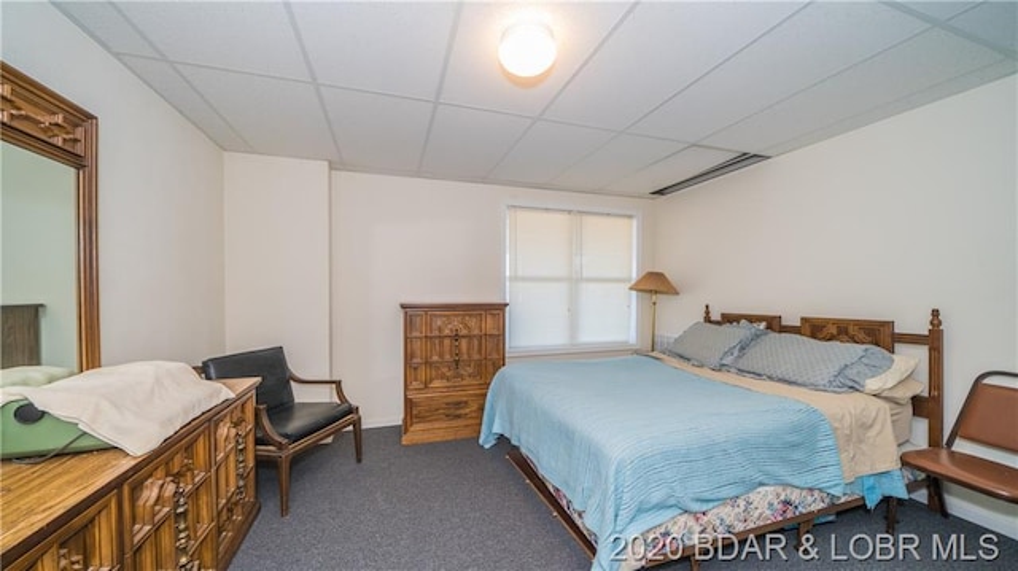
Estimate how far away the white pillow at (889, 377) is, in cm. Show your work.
Endpoints: (869, 394), (910, 356)
Real size ≈ 33.1 cm
Size in pixels = √((910 - 869)² + (394 - 356)²) = 56 px
Focal length ≈ 360 px
Distance from the camera = focal length · real size / size in pixels = 360 · 33.1 / 56 = 212.8 cm
